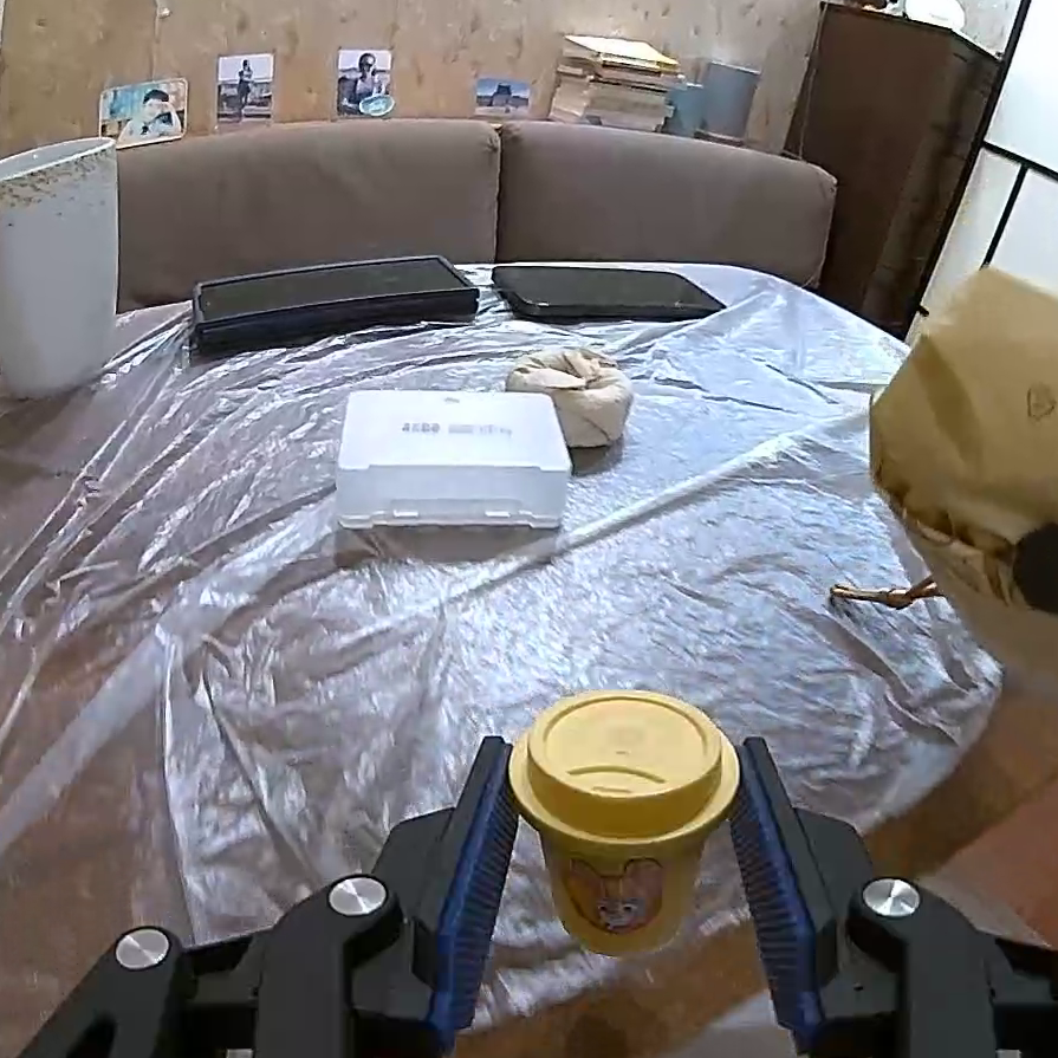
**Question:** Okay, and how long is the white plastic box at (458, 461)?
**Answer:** Approx. 74 millimeters.

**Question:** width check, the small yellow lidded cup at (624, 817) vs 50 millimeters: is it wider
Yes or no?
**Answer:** No.

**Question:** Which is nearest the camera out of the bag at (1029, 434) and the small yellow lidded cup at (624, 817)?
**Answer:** The small yellow lidded cup.

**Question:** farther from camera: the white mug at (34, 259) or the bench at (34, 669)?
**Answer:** The white mug.

